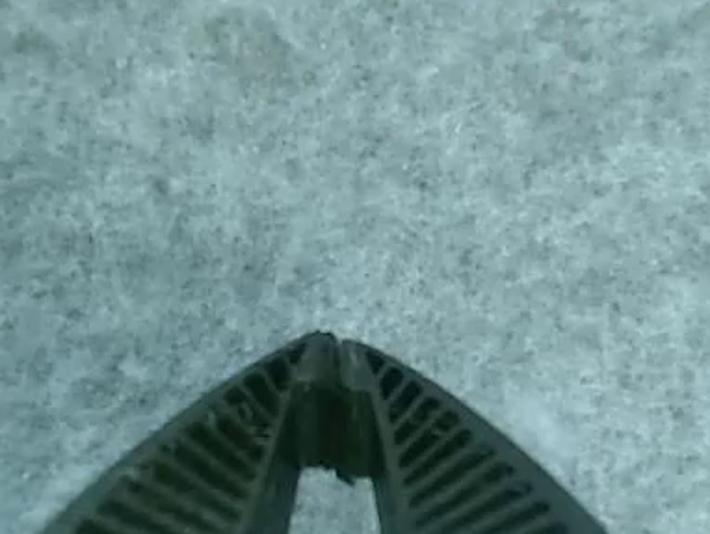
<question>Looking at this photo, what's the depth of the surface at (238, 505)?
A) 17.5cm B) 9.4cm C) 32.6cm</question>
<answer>B) 9.4cm</answer>
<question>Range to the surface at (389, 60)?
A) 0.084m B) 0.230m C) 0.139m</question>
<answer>C) 0.139m</answer>
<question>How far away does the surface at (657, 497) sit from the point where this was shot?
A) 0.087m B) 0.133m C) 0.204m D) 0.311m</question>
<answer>B) 0.133m</answer>
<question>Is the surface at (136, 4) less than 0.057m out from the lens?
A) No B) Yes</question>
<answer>A) No</answer>
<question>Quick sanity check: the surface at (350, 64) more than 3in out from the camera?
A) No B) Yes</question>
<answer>B) Yes</answer>
